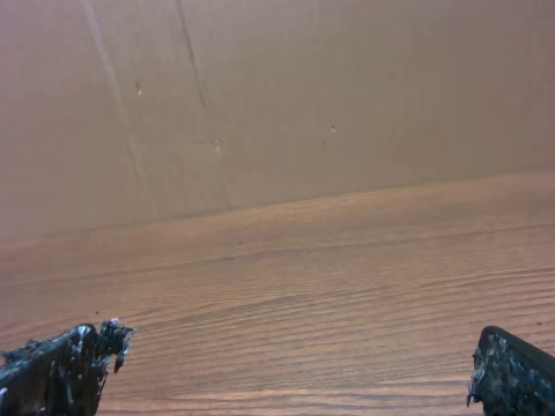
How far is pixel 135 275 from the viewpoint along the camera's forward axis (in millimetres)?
527

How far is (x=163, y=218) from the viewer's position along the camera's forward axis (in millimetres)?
693

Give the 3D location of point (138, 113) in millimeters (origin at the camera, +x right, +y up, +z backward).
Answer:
(-224, 153, -616)

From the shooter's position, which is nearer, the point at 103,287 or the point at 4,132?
the point at 103,287

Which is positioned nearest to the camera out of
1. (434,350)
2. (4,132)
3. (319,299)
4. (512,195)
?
(434,350)

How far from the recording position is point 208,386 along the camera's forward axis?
0.326 metres

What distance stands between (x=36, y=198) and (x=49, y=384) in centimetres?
75.0

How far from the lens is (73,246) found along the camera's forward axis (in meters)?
0.660

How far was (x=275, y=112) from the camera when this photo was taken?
1.939ft

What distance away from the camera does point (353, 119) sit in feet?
1.907

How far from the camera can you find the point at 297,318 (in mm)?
381

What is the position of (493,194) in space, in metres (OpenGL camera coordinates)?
(0.313, 0.019, -0.527)

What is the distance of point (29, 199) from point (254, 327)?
0.560 m

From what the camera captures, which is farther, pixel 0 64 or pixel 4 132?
pixel 4 132

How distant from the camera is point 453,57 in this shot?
0.526 metres

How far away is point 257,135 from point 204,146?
92 millimetres

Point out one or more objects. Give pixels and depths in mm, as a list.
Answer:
- brown cardboard wall (274,94): 579 mm

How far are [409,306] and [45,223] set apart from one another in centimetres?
68.0
